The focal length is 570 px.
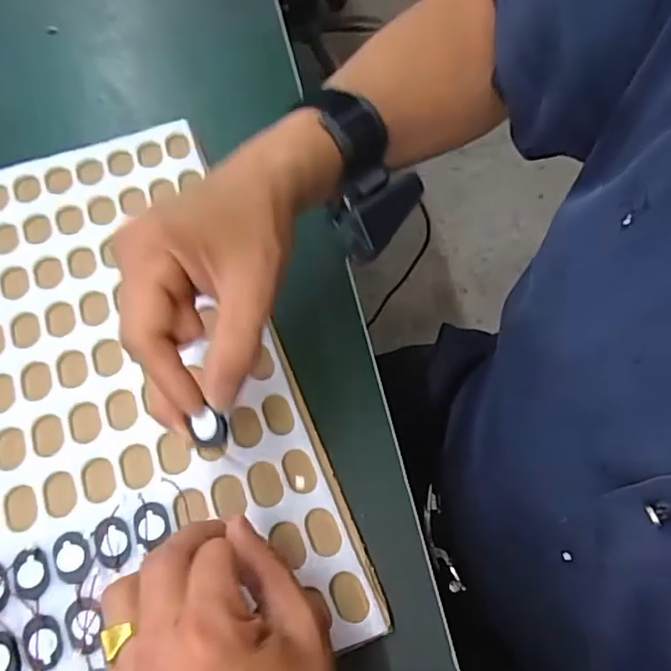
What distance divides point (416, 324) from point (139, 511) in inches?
36.56

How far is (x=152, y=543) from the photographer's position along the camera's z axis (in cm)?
31.0

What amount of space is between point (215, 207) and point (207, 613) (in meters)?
0.182

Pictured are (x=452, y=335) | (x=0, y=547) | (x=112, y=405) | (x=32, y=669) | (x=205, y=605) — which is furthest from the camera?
(x=452, y=335)

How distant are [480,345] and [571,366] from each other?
0.993 feet

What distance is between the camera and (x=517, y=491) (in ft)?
1.041

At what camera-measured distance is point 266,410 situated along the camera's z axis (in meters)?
0.357

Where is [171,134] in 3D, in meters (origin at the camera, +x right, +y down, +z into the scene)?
(-0.127, -0.152, 0.455)

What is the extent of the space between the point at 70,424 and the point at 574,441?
0.947 feet

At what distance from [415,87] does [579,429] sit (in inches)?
8.80

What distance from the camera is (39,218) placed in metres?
0.421

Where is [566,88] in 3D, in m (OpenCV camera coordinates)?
(0.110, -0.116, 0.290)

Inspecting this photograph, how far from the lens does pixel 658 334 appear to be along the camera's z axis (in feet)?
0.681

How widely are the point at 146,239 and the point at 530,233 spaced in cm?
117.9

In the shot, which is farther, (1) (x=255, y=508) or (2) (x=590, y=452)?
(1) (x=255, y=508)

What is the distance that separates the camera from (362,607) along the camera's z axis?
0.299 m

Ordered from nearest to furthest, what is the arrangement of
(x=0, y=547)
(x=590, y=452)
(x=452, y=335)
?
(x=590, y=452) → (x=0, y=547) → (x=452, y=335)

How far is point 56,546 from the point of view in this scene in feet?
1.014

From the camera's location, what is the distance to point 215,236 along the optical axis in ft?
0.895

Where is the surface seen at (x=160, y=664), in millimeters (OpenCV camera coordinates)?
(-67, 127, 203)

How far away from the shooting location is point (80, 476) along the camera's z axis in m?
0.332

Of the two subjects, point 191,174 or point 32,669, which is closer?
point 32,669

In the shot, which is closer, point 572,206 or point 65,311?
point 572,206
